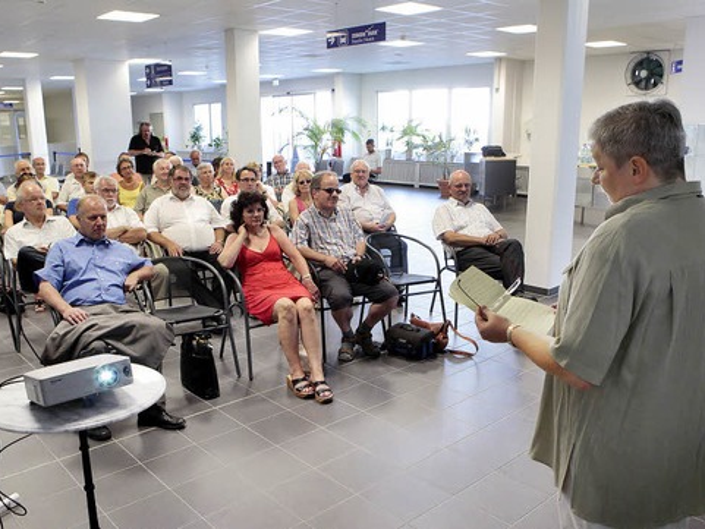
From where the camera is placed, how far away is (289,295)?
3.96 metres

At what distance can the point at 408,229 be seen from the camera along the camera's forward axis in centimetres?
961

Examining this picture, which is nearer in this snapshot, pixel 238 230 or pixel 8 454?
pixel 8 454

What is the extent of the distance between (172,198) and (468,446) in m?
3.24

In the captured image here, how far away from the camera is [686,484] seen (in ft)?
4.81

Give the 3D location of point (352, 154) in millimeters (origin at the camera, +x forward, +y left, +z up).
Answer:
(18157, 2, 3179)

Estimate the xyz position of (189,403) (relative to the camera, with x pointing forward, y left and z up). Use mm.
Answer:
(3621, 941, -805)

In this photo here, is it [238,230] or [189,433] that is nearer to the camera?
[189,433]

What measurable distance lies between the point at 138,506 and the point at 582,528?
1.85 m

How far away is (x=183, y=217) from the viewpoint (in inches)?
201

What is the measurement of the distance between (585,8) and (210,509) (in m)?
5.29

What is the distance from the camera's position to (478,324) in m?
1.62

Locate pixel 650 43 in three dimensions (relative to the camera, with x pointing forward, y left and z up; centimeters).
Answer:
(1122, -530, 394)

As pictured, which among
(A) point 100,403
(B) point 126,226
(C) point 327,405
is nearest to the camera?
(A) point 100,403

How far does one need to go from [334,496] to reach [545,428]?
4.34 ft

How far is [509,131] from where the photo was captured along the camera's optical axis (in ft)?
47.9

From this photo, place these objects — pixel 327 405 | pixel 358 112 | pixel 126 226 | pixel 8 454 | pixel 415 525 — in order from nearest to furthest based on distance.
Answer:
pixel 415 525 → pixel 8 454 → pixel 327 405 → pixel 126 226 → pixel 358 112

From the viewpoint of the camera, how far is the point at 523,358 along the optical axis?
4373 millimetres

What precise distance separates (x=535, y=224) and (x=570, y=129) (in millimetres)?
921

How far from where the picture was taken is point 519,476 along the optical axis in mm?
2827

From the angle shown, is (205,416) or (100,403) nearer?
(100,403)

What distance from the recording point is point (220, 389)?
12.6ft

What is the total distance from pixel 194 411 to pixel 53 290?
1.00m
